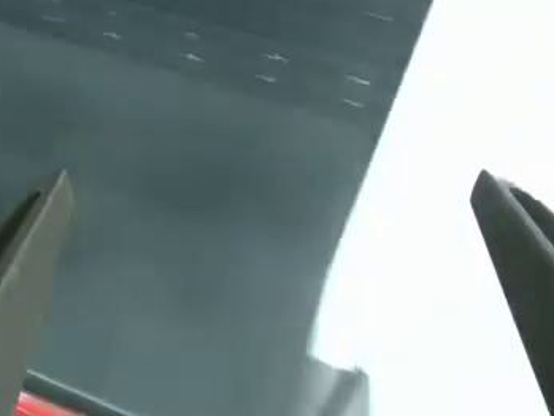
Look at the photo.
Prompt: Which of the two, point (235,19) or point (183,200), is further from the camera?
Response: point (235,19)

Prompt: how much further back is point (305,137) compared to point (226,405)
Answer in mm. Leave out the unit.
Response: 161

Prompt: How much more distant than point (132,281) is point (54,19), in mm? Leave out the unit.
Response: 166

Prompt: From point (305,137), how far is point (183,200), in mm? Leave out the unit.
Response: 119

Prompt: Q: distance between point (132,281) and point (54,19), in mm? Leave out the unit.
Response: 294

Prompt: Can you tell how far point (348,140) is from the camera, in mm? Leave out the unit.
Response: 415

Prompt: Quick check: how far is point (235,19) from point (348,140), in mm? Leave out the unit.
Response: 130

